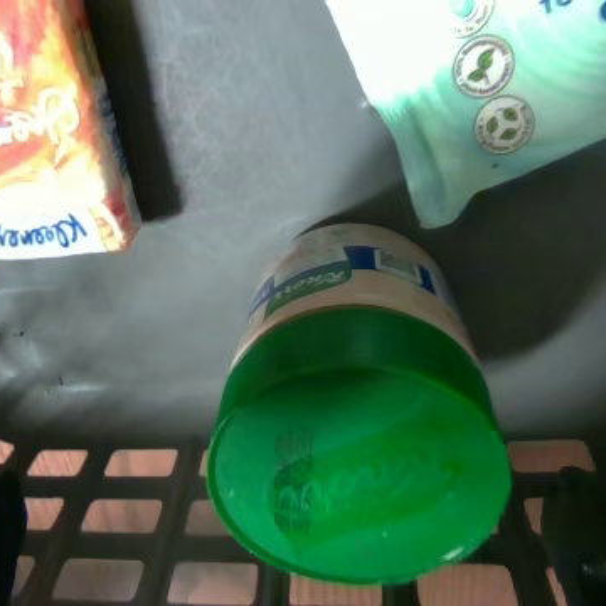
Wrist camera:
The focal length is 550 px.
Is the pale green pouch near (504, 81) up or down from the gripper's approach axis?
up
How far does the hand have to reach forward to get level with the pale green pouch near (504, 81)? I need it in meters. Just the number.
0.075
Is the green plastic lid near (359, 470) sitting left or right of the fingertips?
right
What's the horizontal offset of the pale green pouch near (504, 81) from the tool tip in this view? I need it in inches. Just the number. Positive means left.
-2.2
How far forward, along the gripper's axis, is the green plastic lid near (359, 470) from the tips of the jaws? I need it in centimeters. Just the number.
1.9
